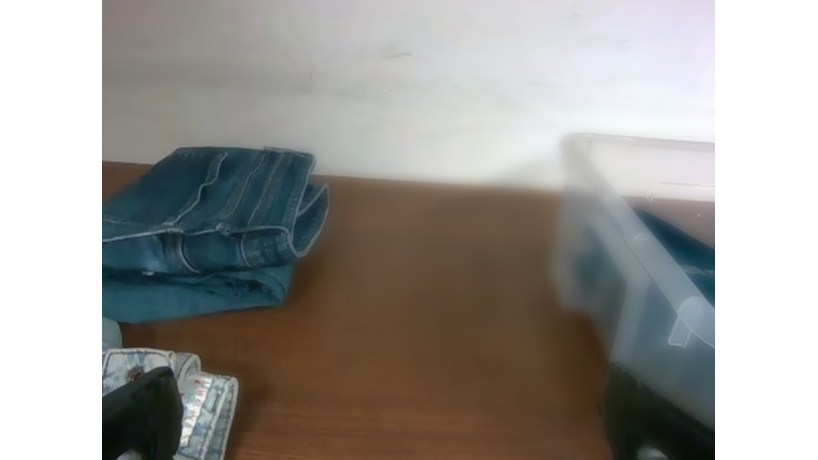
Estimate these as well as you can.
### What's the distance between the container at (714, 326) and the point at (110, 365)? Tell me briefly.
306 mm

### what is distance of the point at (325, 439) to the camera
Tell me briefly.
Close to 268 mm.

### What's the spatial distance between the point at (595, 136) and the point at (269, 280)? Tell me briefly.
Roughly 316 mm in a straight line.

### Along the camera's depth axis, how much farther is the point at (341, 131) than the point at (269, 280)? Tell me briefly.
Close to 242 mm.

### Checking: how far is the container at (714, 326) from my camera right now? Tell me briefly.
Estimated at 178 mm.

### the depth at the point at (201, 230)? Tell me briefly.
348 mm.

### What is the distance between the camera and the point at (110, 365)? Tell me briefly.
Maybe 243 mm.

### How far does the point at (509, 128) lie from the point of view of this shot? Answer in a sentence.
I'd estimate 589 mm.

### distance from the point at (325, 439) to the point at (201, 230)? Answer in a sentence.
That's roughly 193 mm.

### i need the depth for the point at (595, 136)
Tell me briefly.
Depth: 401 mm.

